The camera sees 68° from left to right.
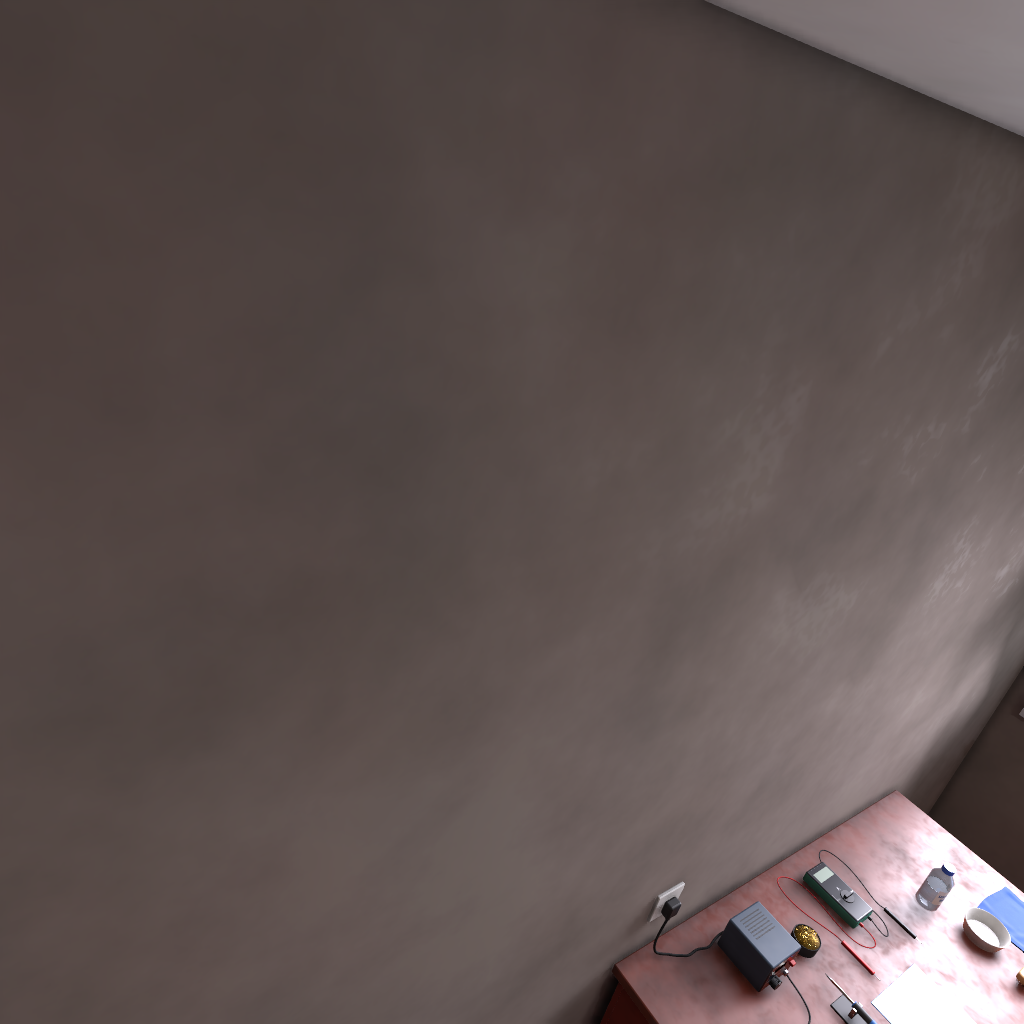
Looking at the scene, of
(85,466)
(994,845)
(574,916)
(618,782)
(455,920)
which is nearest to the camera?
(85,466)

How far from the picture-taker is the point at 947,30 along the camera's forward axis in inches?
21.79

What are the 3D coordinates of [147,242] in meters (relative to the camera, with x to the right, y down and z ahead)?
(-0.238, -0.176, 0.499)

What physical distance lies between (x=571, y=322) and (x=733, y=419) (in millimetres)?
324

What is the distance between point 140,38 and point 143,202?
0.091 m

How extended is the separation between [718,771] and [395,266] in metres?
1.258

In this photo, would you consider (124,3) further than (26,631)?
No

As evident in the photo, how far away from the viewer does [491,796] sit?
1078mm

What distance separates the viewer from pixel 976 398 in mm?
1342

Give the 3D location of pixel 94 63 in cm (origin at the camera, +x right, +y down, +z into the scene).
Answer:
(-24.0, -25.8, 44.0)

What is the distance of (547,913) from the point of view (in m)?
1.384

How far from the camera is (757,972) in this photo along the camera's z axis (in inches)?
67.51

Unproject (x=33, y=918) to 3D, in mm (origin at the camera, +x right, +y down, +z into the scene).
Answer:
(-451, 384, 721)

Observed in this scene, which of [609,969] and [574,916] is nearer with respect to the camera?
[574,916]

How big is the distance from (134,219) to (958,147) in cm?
95.9

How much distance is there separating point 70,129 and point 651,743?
3.765ft

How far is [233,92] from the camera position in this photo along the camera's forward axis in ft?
1.593

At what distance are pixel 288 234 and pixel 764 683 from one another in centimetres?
120.4

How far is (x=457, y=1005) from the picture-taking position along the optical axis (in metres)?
1.359

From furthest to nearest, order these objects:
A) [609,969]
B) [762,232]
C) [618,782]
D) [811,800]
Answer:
[811,800] > [609,969] > [618,782] > [762,232]

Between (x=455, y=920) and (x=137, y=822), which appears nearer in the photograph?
(x=137, y=822)

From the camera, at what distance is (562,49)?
596 mm

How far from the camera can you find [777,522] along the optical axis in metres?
1.157
